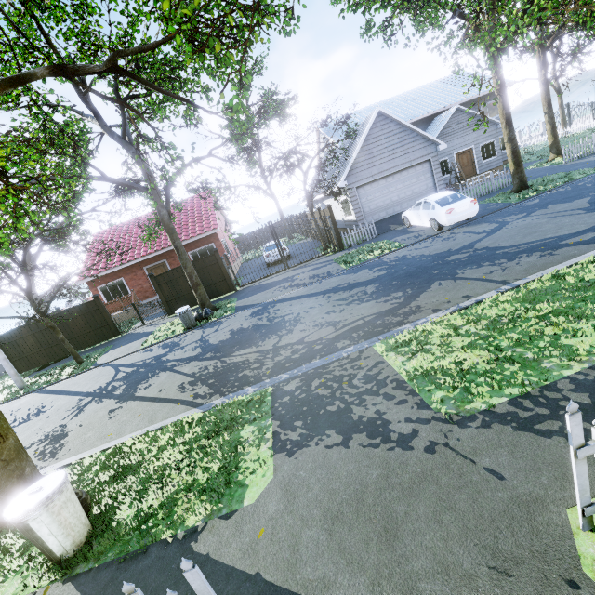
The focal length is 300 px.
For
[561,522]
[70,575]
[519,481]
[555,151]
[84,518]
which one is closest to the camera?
[561,522]

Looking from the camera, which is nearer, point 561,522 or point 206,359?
point 561,522

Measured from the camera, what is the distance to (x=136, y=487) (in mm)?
4609

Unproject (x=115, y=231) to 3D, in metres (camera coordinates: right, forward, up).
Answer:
(-14.91, 24.41, 5.38)

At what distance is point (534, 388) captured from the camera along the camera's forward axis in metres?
3.74

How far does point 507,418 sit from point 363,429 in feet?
5.66

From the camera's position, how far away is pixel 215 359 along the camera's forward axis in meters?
8.86

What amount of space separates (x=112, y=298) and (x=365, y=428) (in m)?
23.0

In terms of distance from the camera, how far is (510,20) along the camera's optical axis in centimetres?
680

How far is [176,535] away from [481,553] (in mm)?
3299

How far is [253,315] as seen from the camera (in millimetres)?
11758

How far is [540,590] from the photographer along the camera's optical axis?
211 centimetres

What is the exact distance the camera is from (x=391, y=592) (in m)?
2.40

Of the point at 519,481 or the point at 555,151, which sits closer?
the point at 519,481

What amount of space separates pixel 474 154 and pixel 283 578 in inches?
1133

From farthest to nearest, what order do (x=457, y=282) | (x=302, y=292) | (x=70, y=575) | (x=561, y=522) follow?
(x=302, y=292)
(x=457, y=282)
(x=70, y=575)
(x=561, y=522)

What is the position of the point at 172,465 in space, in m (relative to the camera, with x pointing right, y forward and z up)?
(-2.02, 4.81, -2.71)

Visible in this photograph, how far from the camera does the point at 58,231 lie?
13.6m

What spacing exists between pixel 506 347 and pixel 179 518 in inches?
208

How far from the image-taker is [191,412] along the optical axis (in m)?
6.53

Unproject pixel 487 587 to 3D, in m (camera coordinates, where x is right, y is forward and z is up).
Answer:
(1.42, 2.23, -2.17)

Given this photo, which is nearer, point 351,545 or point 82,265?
point 351,545

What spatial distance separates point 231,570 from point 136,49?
9142mm
